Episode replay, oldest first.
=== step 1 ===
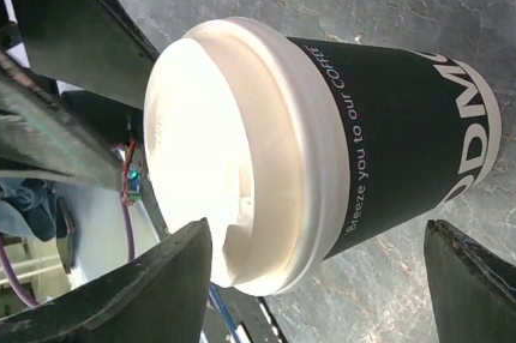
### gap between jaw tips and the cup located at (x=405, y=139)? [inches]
1.5 in

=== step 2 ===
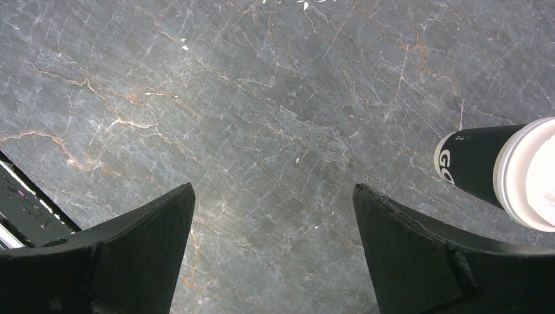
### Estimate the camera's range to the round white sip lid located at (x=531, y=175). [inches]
7.9 in

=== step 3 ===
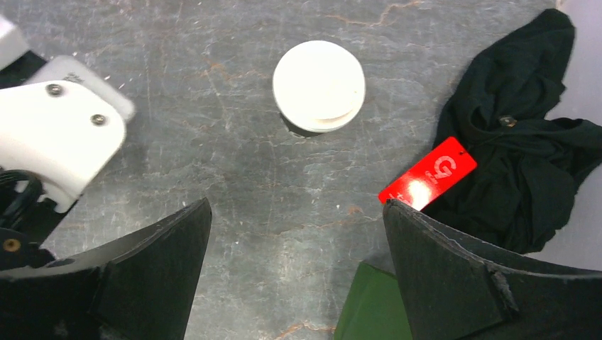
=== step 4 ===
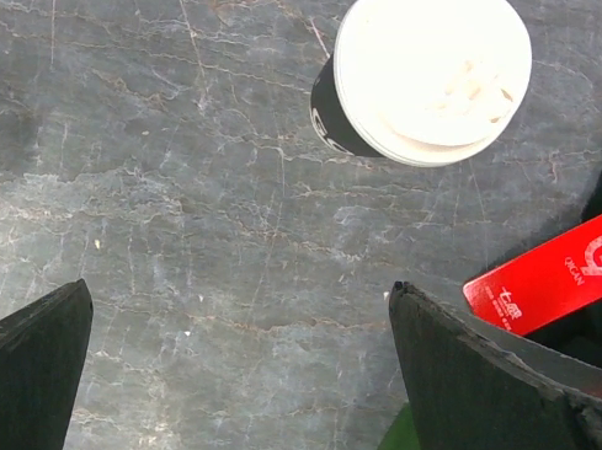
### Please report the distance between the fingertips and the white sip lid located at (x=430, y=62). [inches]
5.8 in

